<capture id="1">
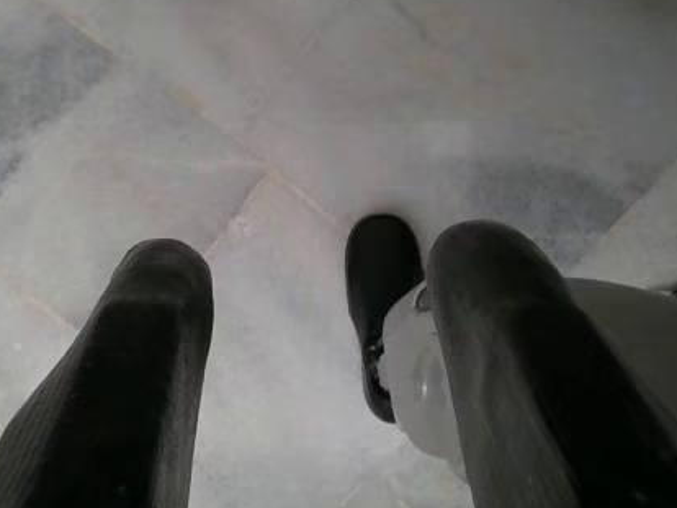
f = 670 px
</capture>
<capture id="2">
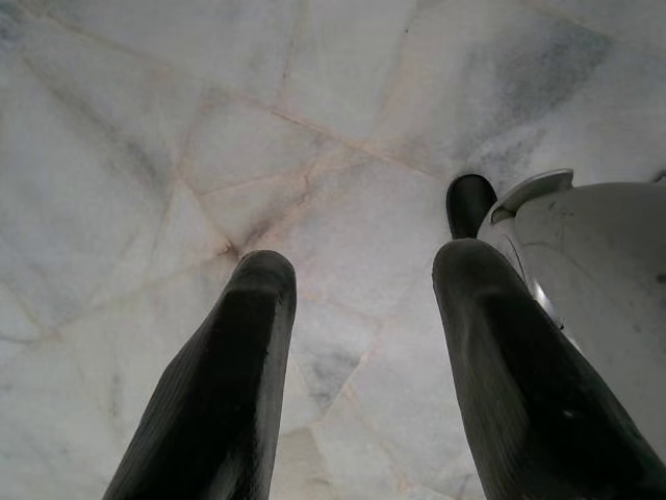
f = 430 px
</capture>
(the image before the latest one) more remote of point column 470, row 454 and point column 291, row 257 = Point column 291, row 257.
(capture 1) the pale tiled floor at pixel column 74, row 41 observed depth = 24.4 inches.
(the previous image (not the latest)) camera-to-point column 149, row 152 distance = 24.9 inches.
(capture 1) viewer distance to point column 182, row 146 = 24.9 inches.
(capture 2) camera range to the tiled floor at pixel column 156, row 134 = 25.6 inches.
